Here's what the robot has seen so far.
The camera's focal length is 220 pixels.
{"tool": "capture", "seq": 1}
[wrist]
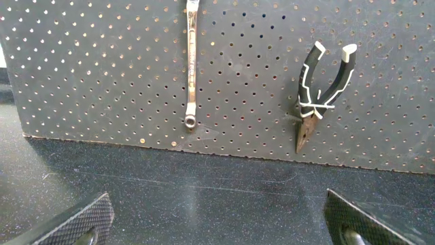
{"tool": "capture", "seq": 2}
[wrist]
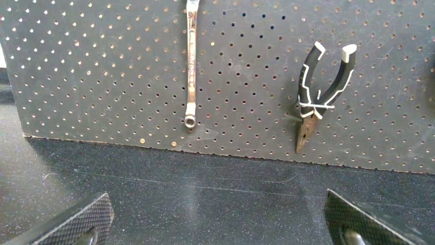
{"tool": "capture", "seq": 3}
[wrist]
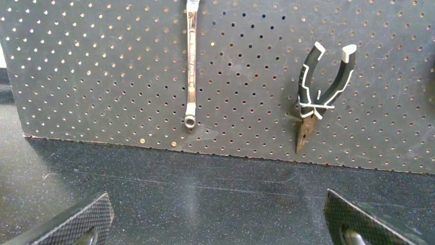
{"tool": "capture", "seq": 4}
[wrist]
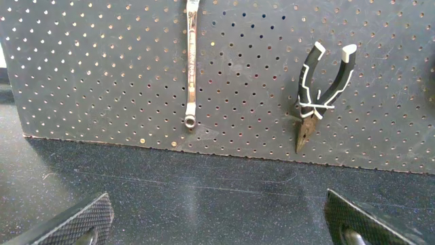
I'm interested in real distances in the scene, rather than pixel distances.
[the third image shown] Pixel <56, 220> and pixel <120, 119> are 297mm apart.
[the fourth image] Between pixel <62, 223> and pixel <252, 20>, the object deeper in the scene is pixel <252, 20>.
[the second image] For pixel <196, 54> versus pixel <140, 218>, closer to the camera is pixel <140, 218>.
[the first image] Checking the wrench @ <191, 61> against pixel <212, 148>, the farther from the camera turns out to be pixel <212, 148>.
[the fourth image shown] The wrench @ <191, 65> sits 306mm from the camera.
